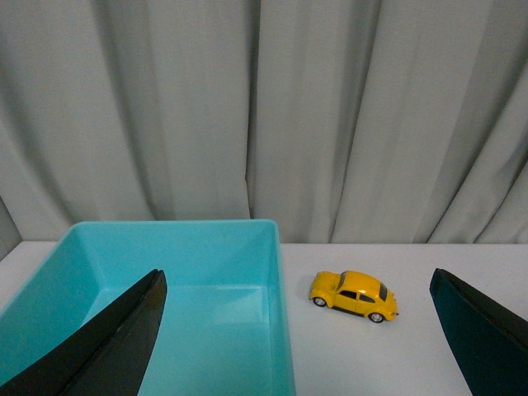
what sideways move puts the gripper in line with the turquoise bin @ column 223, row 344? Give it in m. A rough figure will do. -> 0.05 to the left
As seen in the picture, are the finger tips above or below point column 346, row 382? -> above
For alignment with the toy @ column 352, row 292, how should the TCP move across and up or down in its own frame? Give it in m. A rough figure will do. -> 0.10 to the right and 0.22 down
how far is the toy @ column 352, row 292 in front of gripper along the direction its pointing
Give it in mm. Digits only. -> 210
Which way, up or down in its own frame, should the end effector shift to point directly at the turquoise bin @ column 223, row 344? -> down
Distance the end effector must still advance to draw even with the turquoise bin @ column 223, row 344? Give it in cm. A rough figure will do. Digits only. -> 16
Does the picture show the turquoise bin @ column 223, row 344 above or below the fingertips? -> below
